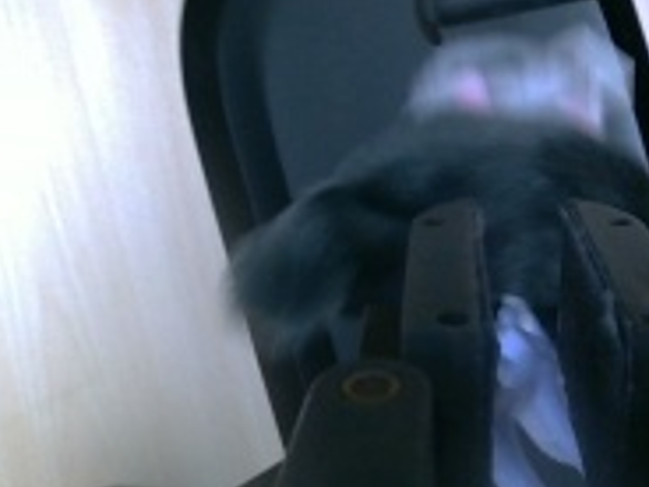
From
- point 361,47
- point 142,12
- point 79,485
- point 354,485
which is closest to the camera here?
point 354,485

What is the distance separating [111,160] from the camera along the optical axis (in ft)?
1.03

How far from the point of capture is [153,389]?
12.49 inches

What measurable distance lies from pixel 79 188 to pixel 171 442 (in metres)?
0.11

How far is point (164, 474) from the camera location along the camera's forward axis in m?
0.32

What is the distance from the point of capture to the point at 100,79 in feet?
1.02

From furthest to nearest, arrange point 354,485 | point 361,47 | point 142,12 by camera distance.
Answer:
point 142,12 > point 361,47 > point 354,485

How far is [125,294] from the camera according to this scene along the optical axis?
317 millimetres

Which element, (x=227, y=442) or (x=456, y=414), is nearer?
(x=456, y=414)

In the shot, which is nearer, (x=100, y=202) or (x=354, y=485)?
(x=354, y=485)

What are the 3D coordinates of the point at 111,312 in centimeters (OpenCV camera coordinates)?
(-8.1, 2.7, 31.9)

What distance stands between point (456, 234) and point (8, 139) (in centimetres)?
27.2

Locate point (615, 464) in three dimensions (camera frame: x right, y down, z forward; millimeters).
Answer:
(29, 22, 73)

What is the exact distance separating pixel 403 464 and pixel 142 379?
27.1cm

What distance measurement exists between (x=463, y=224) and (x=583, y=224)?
0.01 metres

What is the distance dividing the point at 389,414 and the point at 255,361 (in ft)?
0.79

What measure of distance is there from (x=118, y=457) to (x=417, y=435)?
284 millimetres

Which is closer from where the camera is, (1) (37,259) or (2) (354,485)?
(2) (354,485)

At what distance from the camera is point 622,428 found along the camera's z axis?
0.233 ft

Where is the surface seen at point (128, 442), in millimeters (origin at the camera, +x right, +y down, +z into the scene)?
(-75, 78, 322)

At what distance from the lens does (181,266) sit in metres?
0.31

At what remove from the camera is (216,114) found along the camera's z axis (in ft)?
0.97

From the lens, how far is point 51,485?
13.14 inches
